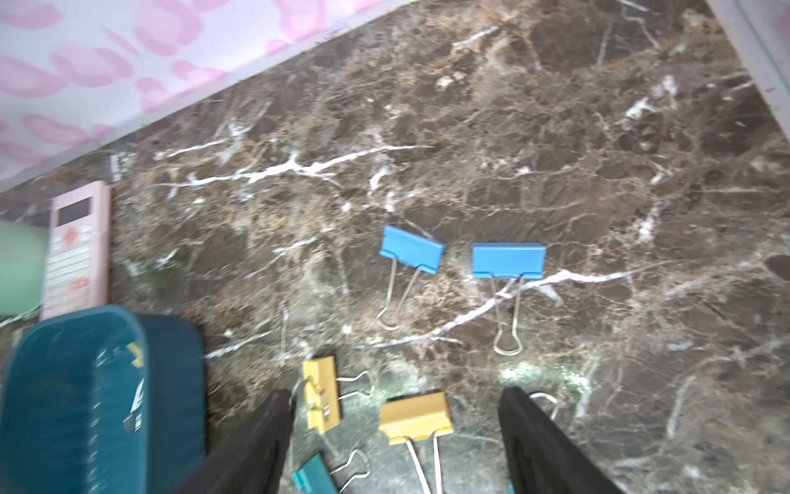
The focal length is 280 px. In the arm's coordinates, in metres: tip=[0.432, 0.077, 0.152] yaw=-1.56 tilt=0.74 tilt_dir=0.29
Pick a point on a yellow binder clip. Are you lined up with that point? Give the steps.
Yellow binder clip: pixel (415, 419)
Where the gripper would land, going straight down: (434, 357)
Offset right in the picture ≈ -0.013 m
Offset up in the picture ≈ -0.038 m
Picture right, in the arm's axes = (cos(yaw), sin(yaw)) = (cos(-1.56), sin(-1.56)) = (0.011, -1.000)
Picture up, in the arm's axes = (-sin(yaw), cos(yaw)) = (1.000, 0.011)
Move = offset right * picture right + offset up * picture up = -0.013 * (0.011, -1.000) + (-0.038) * (1.000, 0.011) = (-0.038, 0.013) m
Target = tip + move = (0.432, 0.077) + (-0.038, 0.013) = (0.394, 0.090) m
Length of the move = sqrt((-0.038)^2 + 0.013^2) = 0.040 m
Lined up (within 0.02 m)? 0.040 >= 0.02, so no
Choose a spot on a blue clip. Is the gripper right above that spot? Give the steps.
Blue clip: pixel (407, 248)
Where the gripper would land, going straight down: (434, 357)
Offset right in the picture ≈ -0.019 m
Offset up in the picture ≈ 0.082 m
Picture right, in the arm's axes = (cos(yaw), sin(yaw)) = (cos(-1.56), sin(-1.56)) = (0.011, -1.000)
Picture up, in the arm's axes = (-sin(yaw), cos(yaw)) = (1.000, 0.011)
Move = offset right * picture right + offset up * picture up = -0.019 * (0.011, -1.000) + 0.082 * (1.000, 0.011) = (0.082, 0.020) m
Target = tip + move = (0.432, 0.077) + (0.082, 0.020) = (0.514, 0.097) m
Length of the move = sqrt(0.082^2 + 0.020^2) = 0.084 m
Lined up (within 0.02 m)? 0.084 >= 0.02, so no
